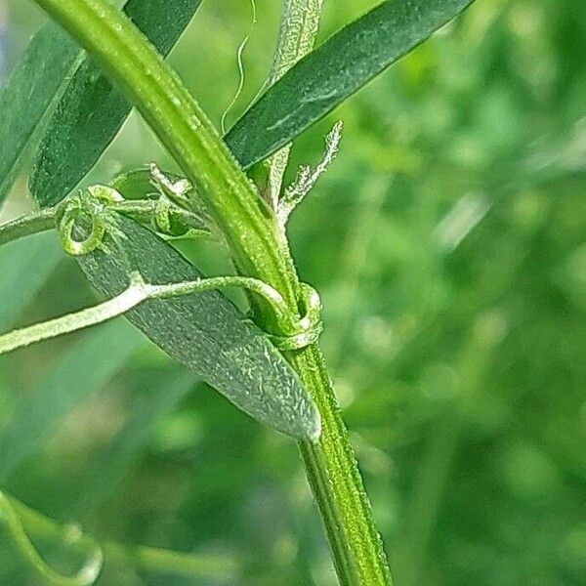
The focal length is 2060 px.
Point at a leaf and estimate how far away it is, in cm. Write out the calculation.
Pixel: (206, 334)
Edges: (95, 252), (317, 436)
Size in pixels = √((317 - 95)² + (436 - 252)²) = 288 px
True size ≈ 1.9 cm
Distance from the camera = focal length × true size / size in pixels = 2060 × 1.9 / 288 = 13.6 cm
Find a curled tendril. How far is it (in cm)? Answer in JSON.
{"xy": [90, 216], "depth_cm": 13.7}
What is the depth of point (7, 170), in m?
0.153
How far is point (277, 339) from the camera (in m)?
0.134
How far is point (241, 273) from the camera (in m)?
0.132
